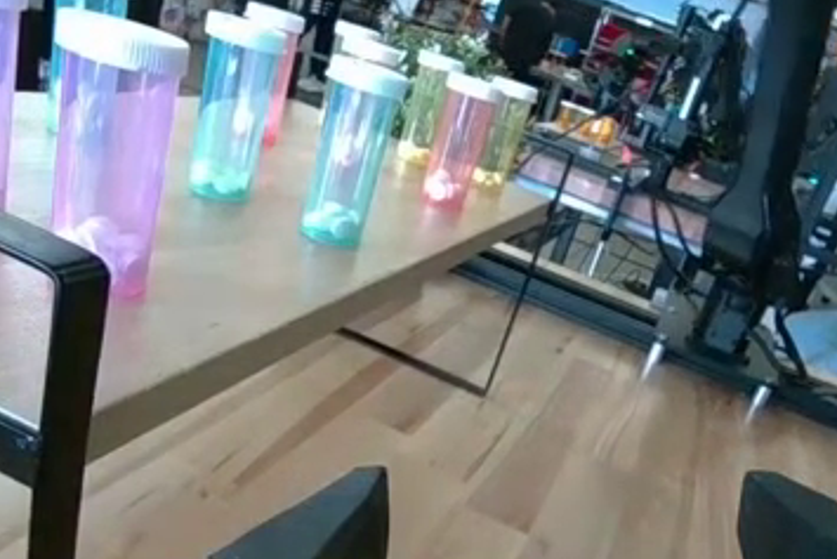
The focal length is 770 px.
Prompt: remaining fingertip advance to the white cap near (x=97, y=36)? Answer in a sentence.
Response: Counting only the direction the gripper points, the white cap near (x=97, y=36) is ahead of the jaw tips by 7.7 centimeters.

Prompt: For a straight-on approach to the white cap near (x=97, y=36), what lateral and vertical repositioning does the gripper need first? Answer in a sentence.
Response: In the plane at right angles to the fingers, the tool must move to align with the white cap near (x=97, y=36) by 9.7 centimeters to the left and 6.8 centimeters up.

